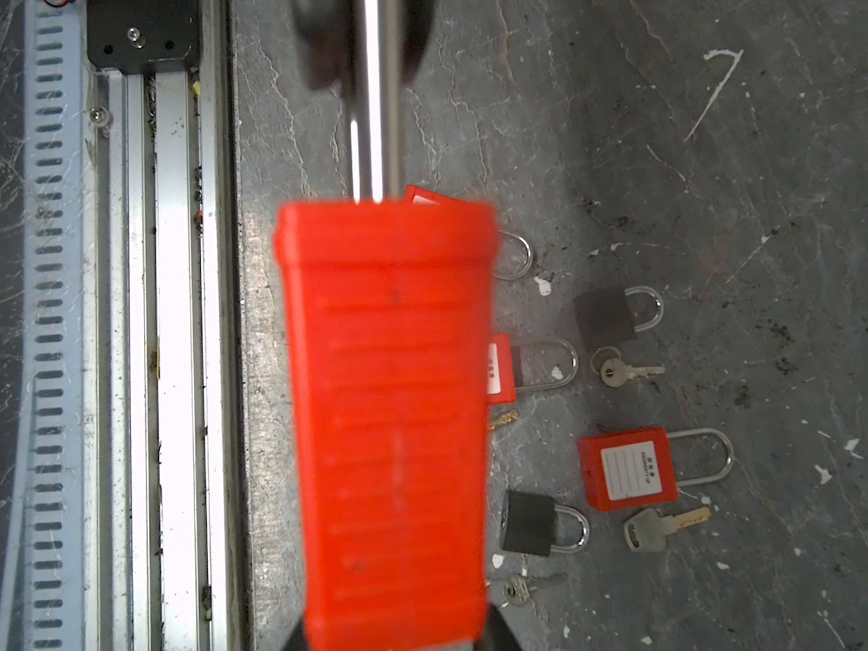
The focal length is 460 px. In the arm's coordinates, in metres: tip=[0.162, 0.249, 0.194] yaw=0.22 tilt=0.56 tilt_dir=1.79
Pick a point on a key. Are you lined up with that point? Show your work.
Key: pixel (649, 527)
Going straight down, the gripper lands at: (399, 482)
Offset right in the picture ≈ 0.149 m
Offset up in the picture ≈ -0.026 m
Picture right, in the arm's axes = (cos(yaw), sin(yaw)) = (cos(0.22), sin(0.22)) = (0.976, 0.218)
Picture up, in the arm's axes = (-sin(yaw), cos(yaw)) = (-0.218, 0.976)
Move = offset right * picture right + offset up * picture up = 0.149 * (0.976, 0.218) + (-0.026) * (-0.218, 0.976) = (0.151, 0.007) m
New position = tip + move = (0.162, 0.249) + (0.151, 0.007) = (0.313, 0.256) m
Distance to move = sqrt(0.151^2 + 0.007^2) = 0.151 m
Lined up (within 0.02 m)? 0.151 >= 0.02, so no
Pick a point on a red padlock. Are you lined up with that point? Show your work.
Red padlock: pixel (627, 462)
Going straight down, the gripper lands at: (399, 482)
Offset right in the picture ≈ 0.129 m
Offset up in the picture ≈ 0.012 m
Picture right, in the arm's axes = (cos(yaw), sin(yaw)) = (cos(0.22), sin(0.22)) = (0.976, 0.218)
Picture up, in the arm's axes = (-sin(yaw), cos(yaw)) = (-0.218, 0.976)
Move = offset right * picture right + offset up * picture up = 0.129 * (0.976, 0.218) + 0.012 * (-0.218, 0.976) = (0.123, 0.040) m
New position = tip + move = (0.162, 0.249) + (0.123, 0.040) = (0.285, 0.289) m
Distance to move = sqrt(0.123^2 + 0.040^2) = 0.129 m
Lined up (within 0.02 m)? 0.129 >= 0.02, so no
